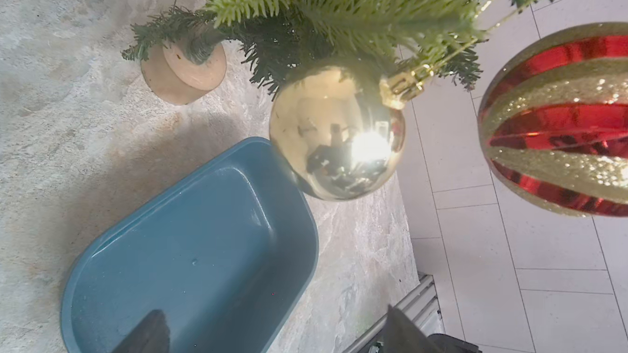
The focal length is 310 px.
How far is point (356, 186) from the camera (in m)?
0.125
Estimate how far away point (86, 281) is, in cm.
24.9
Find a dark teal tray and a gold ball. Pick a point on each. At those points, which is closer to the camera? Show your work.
Dark teal tray: at (211, 256), depth ~ 33.2 cm
Gold ball: at (335, 122), depth ~ 11.6 cm
Comparison: 11.6 < 33.2
Closer: gold ball
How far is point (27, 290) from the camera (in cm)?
22.5
